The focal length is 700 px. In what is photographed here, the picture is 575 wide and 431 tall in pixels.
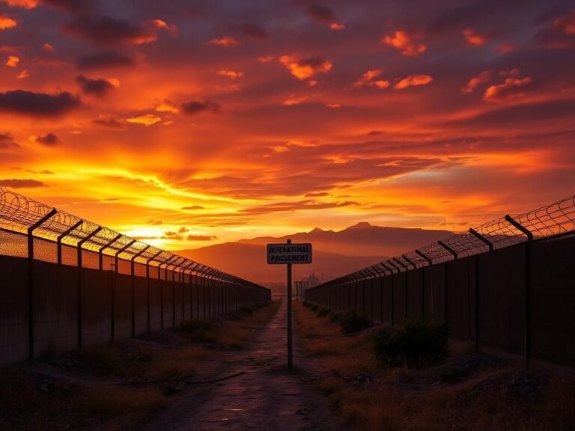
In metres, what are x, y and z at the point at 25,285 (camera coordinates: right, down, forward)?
(-5.47, 1.46, 14.59)

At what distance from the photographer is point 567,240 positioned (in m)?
11.3

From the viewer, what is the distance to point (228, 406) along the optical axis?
12.2 meters

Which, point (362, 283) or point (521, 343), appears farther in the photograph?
point (362, 283)

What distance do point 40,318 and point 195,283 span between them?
27.4 metres

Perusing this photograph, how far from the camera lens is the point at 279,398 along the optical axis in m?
13.2

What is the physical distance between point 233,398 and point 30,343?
186 inches

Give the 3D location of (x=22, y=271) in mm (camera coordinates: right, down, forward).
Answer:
(-5492, 1170, 14477)

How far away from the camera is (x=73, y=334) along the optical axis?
1780cm

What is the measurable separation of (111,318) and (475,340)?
1123cm

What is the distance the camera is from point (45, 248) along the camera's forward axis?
16047 millimetres

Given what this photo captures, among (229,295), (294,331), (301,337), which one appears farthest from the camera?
(229,295)

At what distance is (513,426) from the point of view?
897 centimetres

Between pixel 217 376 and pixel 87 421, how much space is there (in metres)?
5.97

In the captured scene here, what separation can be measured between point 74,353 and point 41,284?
7.63 feet

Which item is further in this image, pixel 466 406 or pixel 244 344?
pixel 244 344

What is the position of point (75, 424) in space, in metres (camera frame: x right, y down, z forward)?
(-3.29, 3.26, 10.88)

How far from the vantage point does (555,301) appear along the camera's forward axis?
1166 centimetres

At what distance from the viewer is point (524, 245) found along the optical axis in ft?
43.5

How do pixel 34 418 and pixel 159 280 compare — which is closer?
pixel 34 418

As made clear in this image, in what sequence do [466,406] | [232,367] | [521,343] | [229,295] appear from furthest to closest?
[229,295]
[232,367]
[521,343]
[466,406]

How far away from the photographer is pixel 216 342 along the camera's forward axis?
28625 millimetres

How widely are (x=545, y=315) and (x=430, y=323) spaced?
575 cm
